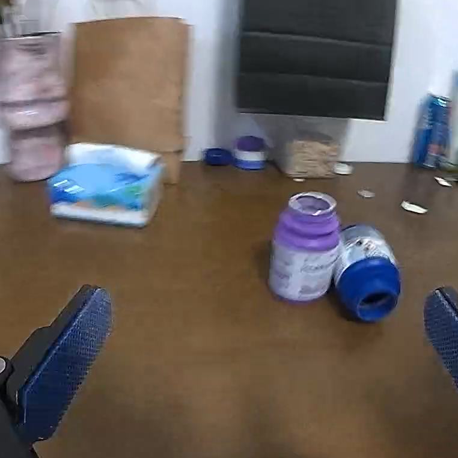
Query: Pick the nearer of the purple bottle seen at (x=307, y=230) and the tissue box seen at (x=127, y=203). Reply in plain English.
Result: Pretty sure it's the purple bottle.
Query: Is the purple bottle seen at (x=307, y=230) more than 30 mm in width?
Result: Yes
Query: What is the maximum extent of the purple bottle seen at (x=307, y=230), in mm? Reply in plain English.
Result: It comes to about 104 mm.
